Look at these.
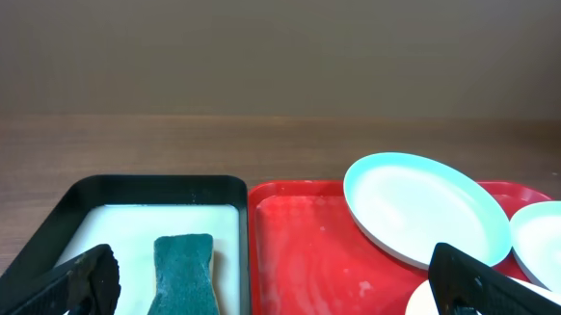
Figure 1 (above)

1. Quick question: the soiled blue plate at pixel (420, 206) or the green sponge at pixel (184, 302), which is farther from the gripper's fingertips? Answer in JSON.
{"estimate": "soiled blue plate"}
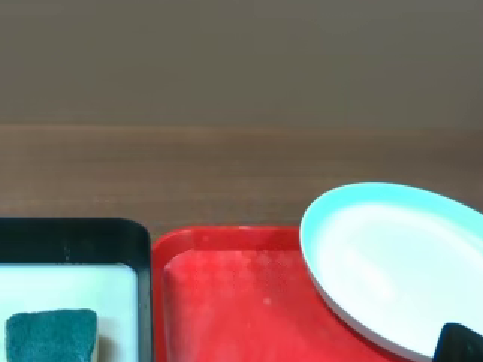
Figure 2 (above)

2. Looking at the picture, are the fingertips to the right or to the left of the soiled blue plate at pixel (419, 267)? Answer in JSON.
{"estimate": "left"}
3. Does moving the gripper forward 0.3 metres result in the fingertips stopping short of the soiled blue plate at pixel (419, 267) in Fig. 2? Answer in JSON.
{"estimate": false}
